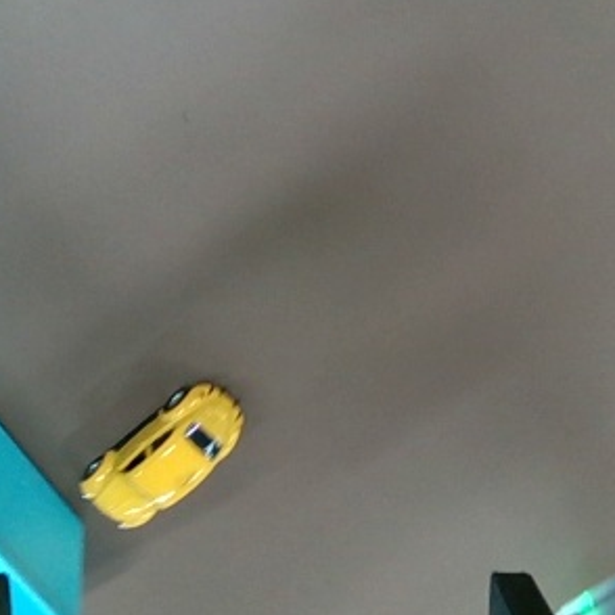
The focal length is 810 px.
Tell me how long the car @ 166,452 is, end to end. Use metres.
0.106 m

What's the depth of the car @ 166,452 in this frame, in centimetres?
46.9 cm

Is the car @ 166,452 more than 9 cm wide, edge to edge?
no

